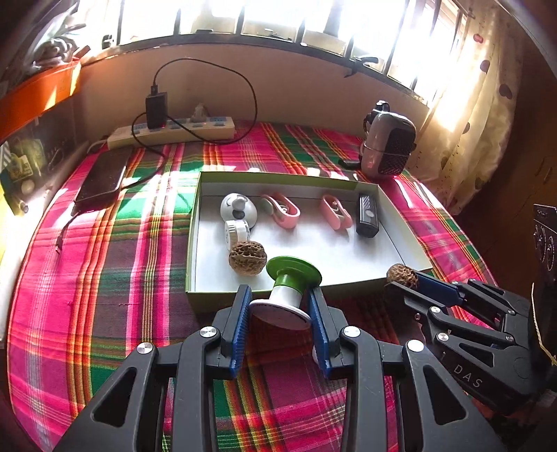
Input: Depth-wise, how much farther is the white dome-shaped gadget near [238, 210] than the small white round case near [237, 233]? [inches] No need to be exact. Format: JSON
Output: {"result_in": 1}
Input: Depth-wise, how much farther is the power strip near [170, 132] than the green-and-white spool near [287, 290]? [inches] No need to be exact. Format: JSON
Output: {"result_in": 8}
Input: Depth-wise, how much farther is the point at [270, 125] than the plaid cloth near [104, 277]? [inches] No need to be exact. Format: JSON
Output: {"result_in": 13}
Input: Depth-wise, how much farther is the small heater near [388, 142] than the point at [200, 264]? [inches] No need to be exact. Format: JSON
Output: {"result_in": 5}
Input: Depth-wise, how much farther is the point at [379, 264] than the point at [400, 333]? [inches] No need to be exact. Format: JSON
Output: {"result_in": 2}
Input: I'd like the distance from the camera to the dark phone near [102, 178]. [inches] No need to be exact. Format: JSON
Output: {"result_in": 9}
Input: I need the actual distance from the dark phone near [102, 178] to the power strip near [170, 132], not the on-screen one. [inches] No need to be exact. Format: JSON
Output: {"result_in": 6}
